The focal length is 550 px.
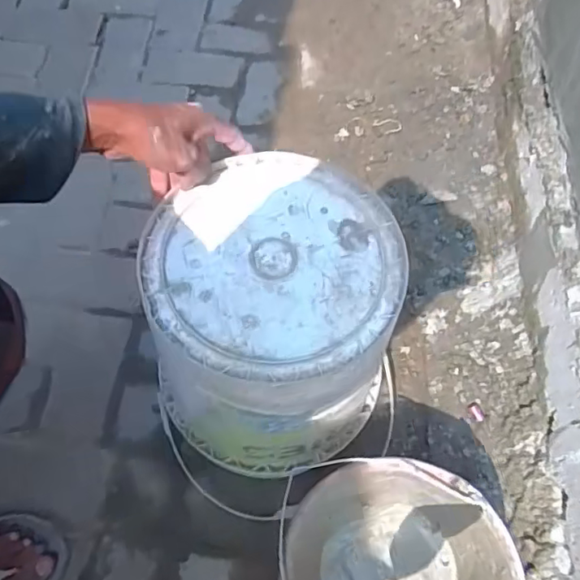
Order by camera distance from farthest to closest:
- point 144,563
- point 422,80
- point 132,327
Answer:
point 422,80 > point 132,327 > point 144,563

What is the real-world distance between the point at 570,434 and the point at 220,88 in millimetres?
909

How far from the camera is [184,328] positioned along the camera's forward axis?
48.9 cm

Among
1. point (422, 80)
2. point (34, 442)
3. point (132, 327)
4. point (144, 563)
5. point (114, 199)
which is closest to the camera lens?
point (144, 563)

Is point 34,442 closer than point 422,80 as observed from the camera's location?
Yes

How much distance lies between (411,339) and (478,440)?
0.175 m

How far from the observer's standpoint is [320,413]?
55.9 centimetres

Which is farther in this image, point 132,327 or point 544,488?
point 132,327

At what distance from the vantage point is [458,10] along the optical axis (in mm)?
1200

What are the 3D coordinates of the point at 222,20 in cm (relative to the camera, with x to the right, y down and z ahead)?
(-14.9, -59.7, 121.9)

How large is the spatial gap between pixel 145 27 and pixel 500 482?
44.61 inches

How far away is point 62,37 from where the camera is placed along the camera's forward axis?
1202 mm

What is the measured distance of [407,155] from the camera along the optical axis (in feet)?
3.361

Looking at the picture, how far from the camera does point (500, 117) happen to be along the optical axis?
1.019 meters

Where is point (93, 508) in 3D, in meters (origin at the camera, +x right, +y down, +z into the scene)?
(-0.265, 0.295, 0.743)

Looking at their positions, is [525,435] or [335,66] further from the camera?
[335,66]

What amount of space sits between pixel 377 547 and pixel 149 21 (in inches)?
44.53

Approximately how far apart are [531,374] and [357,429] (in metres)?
0.269

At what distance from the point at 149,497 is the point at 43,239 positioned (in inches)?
19.08

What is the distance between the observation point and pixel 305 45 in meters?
1.160

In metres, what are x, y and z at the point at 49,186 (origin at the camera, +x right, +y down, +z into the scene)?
(-0.211, -0.091, 0.482)

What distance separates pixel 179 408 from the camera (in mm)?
731

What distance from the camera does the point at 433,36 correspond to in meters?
1.171
